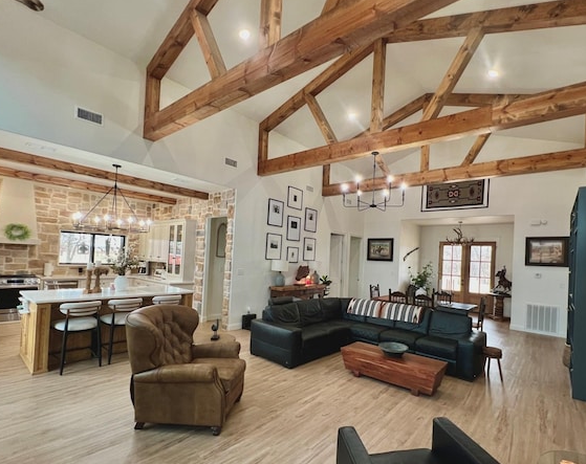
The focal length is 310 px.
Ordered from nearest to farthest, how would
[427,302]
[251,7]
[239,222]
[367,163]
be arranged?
1. [251,7]
2. [239,222]
3. [427,302]
4. [367,163]

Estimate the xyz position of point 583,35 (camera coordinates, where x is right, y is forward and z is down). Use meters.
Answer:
(3.51, 3.87, -2.38)

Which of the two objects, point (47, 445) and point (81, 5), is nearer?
point (47, 445)

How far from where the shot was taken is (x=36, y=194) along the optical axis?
660 centimetres

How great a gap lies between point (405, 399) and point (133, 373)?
2.85 metres

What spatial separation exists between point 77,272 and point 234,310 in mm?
4056

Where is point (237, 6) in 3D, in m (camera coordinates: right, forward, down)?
(-0.72, 4.09, -2.91)

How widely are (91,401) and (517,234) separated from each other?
8636mm

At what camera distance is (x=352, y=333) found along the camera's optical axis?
5128 millimetres

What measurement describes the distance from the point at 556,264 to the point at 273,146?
6757 millimetres

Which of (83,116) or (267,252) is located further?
(267,252)

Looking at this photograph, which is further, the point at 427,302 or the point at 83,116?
the point at 427,302

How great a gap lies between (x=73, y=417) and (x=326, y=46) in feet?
12.8

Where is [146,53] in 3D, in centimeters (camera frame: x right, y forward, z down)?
(-218, 463, -263)

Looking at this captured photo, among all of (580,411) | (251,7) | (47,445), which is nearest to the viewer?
(47,445)

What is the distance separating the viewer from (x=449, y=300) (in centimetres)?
734

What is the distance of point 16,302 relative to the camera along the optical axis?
19.4ft

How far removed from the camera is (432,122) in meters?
4.24

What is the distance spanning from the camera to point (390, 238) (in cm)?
943

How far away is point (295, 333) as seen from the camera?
167 inches

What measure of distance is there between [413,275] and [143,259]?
8010 mm

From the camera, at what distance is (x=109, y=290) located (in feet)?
15.8

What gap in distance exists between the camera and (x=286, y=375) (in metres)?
3.95
